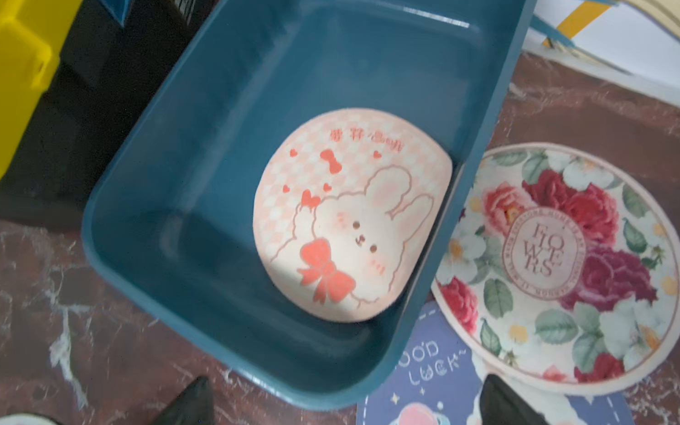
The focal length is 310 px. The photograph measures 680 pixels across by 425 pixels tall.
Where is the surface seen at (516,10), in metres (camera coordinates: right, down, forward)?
(0.140, -0.149, 0.243)

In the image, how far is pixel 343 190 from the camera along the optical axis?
26.9 cm

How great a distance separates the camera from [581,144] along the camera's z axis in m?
0.257

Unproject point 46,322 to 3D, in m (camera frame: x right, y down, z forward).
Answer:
(-0.271, 0.095, 0.286)

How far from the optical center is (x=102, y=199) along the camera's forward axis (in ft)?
0.765

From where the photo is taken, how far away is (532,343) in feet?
0.703

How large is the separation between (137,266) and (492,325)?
0.877 feet

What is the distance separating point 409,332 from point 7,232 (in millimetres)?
421

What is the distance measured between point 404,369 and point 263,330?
0.108m

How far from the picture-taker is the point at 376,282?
234mm

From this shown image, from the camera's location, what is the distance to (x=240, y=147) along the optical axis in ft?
1.004

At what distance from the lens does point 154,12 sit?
0.940ft

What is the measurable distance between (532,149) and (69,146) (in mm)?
347

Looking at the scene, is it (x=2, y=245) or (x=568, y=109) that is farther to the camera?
(x=2, y=245)

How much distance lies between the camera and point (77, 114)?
0.212m

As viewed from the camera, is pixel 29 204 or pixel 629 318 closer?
pixel 29 204

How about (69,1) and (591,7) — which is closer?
(69,1)
